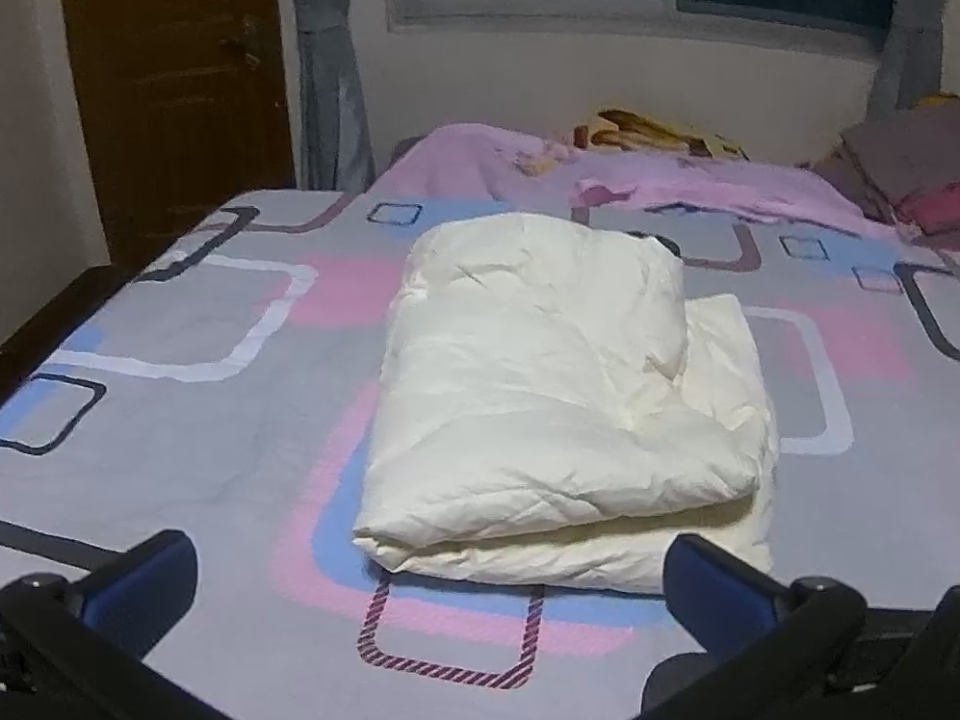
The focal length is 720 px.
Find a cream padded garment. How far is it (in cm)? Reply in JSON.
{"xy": [567, 399], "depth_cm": 44.3}
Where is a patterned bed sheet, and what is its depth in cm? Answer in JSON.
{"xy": [143, 390], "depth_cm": 61.8}
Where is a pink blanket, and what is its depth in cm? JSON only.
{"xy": [644, 178], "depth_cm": 111.8}
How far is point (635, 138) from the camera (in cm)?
178.1
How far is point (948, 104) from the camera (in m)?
1.650
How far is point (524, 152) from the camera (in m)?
1.468
